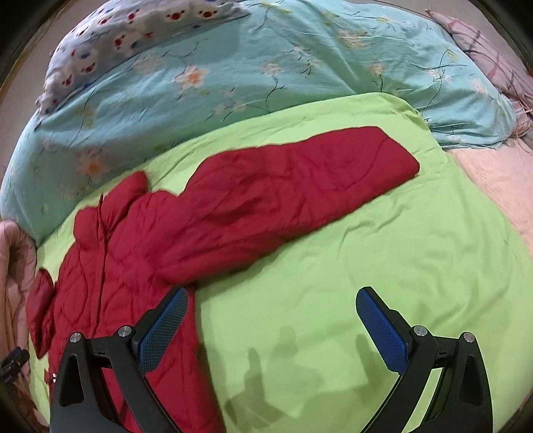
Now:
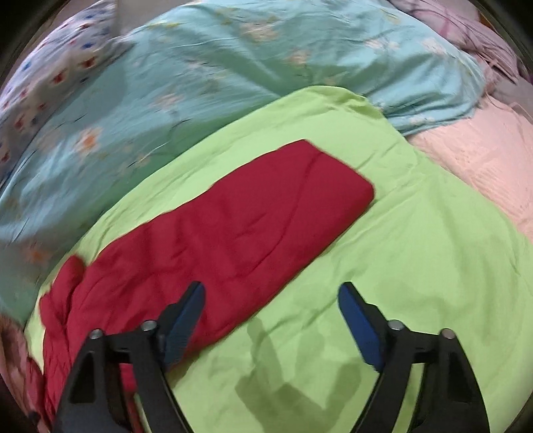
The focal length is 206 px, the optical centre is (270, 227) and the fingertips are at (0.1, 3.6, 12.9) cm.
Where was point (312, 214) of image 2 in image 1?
[382, 168]
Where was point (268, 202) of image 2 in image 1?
[355, 154]
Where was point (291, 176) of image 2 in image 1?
[370, 144]
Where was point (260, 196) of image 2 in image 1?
[349, 150]
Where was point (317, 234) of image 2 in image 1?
[384, 180]
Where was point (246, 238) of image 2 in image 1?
[341, 170]
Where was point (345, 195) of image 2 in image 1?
[403, 164]
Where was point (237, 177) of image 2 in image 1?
[330, 136]
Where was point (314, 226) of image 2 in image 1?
[383, 175]
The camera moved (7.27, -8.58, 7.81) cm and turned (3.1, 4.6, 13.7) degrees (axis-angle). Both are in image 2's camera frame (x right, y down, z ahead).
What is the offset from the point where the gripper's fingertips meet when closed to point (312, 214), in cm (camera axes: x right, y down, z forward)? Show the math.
Same point in image 1: (382, 168)
Lens distortion: too large to triangulate
Estimated depth ≈ 17.8 cm
Right of the camera = (x − centre x) × depth / focal length = (312 − 270) × 17.8 / 206 = 3.6 cm
Down from the camera = (y − centre y) × depth / focal length = (214 − 227) × 17.8 / 206 = -1.1 cm
Offset = (right, down, depth) − fingertips = (3.6, -1.1, 17.8) − (0.1, 3.6, 12.9) = (3.5, -4.7, 4.9) cm
Between the fingers? no
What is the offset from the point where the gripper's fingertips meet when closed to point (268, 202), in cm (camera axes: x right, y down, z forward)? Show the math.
Same point in image 1: (355, 154)
Lens distortion: too large to triangulate
Estimated depth ≈ 19.0 cm
Right of the camera = (x − centre x) × depth / focal length = (268 − 270) × 19.0 / 206 = -0.2 cm
Down from the camera = (y − centre y) × depth / focal length = (202 − 227) × 19.0 / 206 = -2.3 cm
Offset = (right, down, depth) − fingertips = (-0.2, -2.3, 19.0) − (0.1, 3.6, 12.9) = (-0.3, -5.9, 6.1) cm
Between the fingers? no
